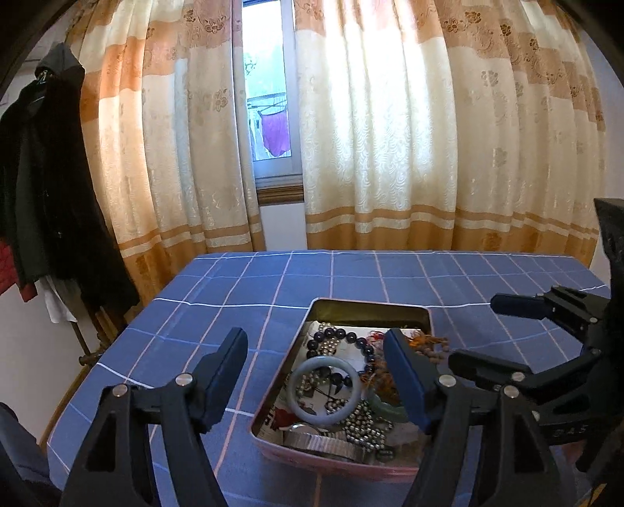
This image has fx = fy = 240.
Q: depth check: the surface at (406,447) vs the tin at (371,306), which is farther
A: tin at (371,306)
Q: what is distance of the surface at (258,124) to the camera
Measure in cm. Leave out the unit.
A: 86.4
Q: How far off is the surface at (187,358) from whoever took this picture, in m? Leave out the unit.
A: 0.272
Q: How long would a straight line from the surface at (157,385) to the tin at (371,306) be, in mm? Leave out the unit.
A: 292
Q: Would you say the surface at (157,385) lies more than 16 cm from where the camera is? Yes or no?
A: Yes.
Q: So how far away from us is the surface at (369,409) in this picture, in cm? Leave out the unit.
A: 19.5
